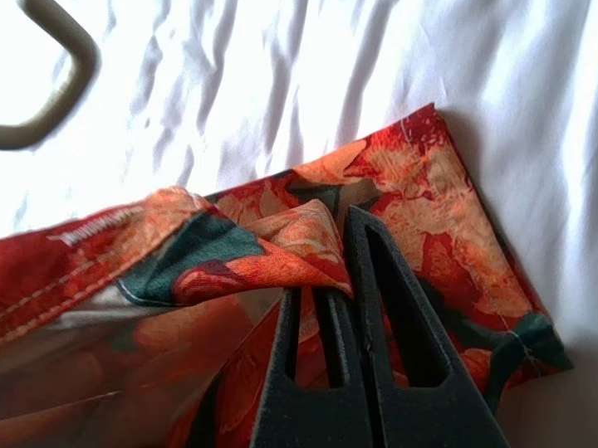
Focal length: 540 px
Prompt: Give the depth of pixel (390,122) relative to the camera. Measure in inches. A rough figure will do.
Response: That's 12 inches.

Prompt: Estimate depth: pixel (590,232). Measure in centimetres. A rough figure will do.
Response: It's about 24 centimetres away.

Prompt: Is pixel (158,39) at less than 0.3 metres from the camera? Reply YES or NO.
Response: NO

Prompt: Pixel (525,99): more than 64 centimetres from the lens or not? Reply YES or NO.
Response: NO

